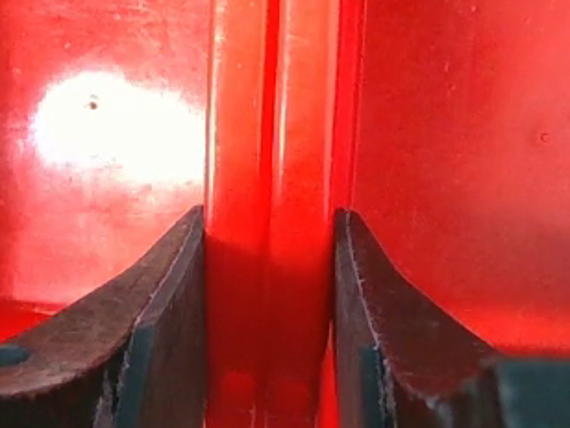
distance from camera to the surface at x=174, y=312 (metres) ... 0.10
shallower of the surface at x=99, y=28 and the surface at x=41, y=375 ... surface at x=41, y=375
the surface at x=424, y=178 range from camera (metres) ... 0.21
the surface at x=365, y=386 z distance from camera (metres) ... 0.07
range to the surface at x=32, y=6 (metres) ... 0.20
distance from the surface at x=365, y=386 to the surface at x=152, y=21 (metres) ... 0.15
